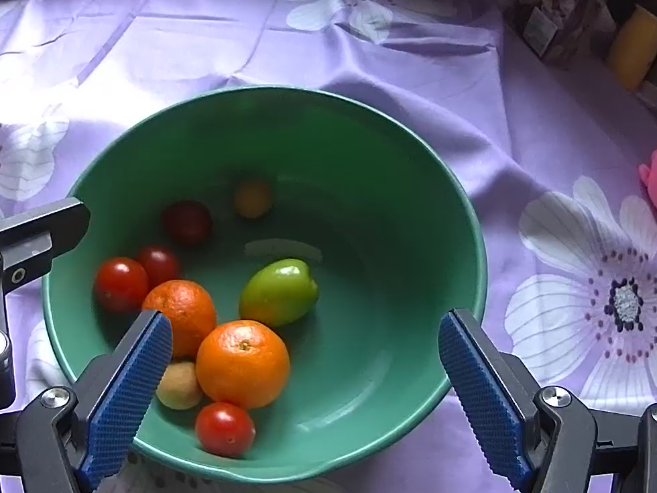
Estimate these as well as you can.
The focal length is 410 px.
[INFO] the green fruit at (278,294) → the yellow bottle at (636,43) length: 0.580 meters
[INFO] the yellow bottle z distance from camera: 0.410 meters
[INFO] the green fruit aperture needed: 0.044 meters
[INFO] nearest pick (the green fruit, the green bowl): The green fruit
